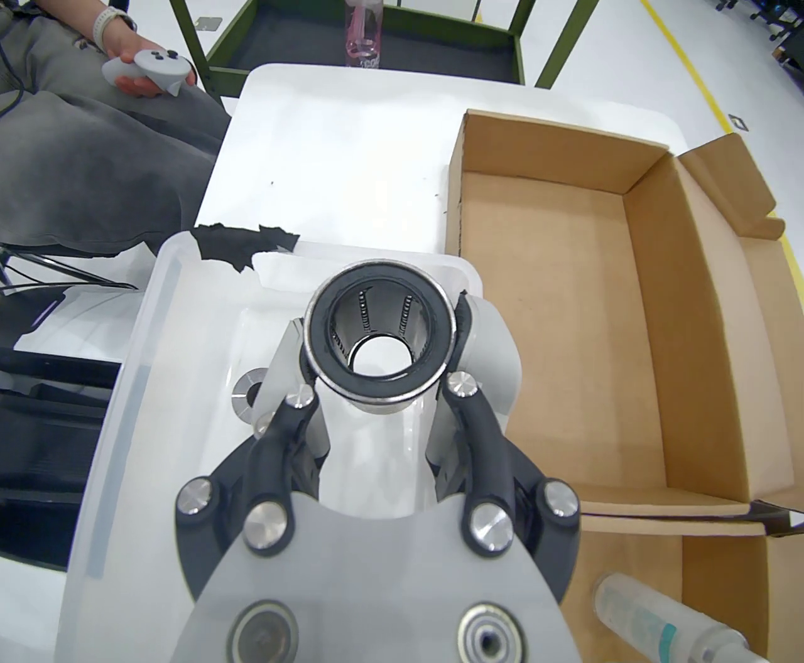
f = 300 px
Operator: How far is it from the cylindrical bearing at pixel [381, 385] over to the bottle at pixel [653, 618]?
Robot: Estimated: 23.7 centimeters.
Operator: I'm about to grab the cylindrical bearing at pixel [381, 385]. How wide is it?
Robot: 5.3 centimeters or so.
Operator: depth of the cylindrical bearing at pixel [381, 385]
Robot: Approximately 9.8 centimeters.
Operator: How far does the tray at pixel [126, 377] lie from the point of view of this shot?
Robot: 15.5 centimeters.
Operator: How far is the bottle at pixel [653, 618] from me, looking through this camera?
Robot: 15.7 centimeters from the camera.
